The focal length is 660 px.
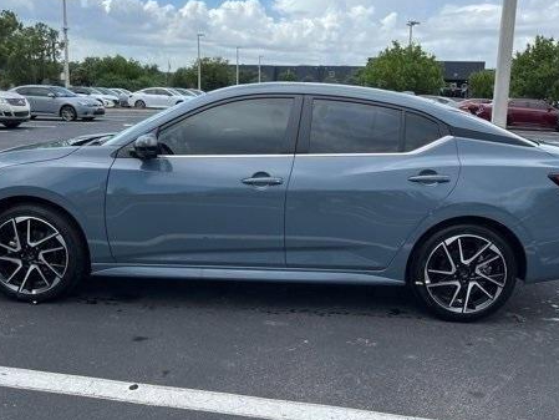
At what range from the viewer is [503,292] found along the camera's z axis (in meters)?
4.49

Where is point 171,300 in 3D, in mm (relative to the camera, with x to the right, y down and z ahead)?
(-780, 653, 4765)

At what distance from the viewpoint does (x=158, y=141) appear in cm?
448

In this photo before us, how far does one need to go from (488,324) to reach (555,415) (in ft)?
4.03

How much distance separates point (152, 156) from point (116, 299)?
3.64 feet

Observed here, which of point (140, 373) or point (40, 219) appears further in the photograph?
point (40, 219)

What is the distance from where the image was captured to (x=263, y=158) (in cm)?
443

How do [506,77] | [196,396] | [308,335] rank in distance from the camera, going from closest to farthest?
[196,396]
[308,335]
[506,77]

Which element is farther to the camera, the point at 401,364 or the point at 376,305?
the point at 376,305

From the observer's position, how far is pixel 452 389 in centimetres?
359

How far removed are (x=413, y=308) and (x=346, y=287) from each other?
62 cm

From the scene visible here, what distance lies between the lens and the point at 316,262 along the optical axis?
447 centimetres

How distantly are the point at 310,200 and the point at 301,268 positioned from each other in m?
0.48

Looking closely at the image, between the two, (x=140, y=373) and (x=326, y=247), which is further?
(x=326, y=247)

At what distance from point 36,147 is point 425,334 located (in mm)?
3086

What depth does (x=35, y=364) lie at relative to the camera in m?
3.70

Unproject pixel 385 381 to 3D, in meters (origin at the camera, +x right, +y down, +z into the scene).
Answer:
(0.57, 0.93, 3.63)

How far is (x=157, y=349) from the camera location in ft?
13.0

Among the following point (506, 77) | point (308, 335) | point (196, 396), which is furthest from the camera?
point (506, 77)

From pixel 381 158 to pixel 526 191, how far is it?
3.16 feet

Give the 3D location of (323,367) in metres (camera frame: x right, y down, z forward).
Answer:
(0.25, 0.89, 3.79)

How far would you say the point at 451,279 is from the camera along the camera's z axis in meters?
4.48

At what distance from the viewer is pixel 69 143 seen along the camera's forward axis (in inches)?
193
